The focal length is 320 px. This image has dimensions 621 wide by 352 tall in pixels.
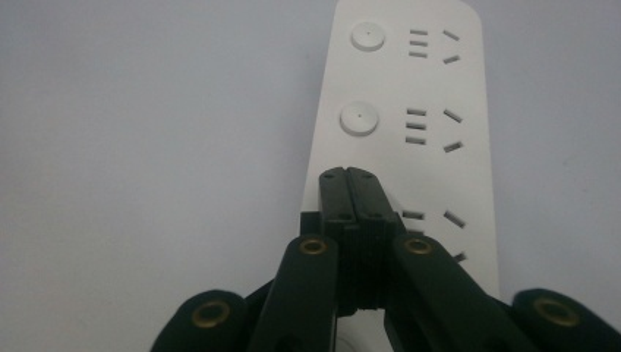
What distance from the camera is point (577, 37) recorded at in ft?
0.603

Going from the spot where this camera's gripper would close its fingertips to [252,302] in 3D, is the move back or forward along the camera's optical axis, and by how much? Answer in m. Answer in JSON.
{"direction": "back", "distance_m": 0.050}

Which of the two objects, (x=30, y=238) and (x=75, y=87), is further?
(x=75, y=87)

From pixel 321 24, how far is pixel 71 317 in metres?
0.188

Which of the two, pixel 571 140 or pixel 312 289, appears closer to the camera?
pixel 312 289

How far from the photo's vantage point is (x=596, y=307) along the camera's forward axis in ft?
0.419

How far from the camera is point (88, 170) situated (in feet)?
0.492

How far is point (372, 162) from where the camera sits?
0.118m

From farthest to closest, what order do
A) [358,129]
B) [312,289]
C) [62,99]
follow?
1. [62,99]
2. [358,129]
3. [312,289]

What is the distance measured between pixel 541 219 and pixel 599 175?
0.040 m

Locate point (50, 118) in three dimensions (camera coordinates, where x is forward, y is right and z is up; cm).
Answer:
(16.1, -13.3, 2.9)

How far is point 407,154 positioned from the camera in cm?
11.8

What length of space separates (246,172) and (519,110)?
0.142 m

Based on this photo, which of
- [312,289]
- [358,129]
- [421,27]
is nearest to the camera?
[312,289]

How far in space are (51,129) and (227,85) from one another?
0.090 m

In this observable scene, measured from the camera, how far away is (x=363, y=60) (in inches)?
5.35

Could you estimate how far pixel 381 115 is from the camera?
12.5cm

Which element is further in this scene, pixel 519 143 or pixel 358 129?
pixel 519 143

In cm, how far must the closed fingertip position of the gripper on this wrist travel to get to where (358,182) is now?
2.7

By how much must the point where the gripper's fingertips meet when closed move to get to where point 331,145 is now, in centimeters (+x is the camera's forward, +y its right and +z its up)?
(0.8, -0.1, 1.8)

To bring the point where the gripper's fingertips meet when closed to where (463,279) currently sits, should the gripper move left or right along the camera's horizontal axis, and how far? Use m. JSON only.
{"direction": "right", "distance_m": 0.020}

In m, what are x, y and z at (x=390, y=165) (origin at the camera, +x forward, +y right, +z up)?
(0.117, 0.029, 0.004)

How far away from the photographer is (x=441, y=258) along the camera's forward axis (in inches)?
2.55

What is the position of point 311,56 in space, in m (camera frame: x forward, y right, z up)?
(0.177, 0.001, 0.066)

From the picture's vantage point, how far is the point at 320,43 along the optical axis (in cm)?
18.1

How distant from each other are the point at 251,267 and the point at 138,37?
14.8 cm

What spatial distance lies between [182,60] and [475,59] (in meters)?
0.148
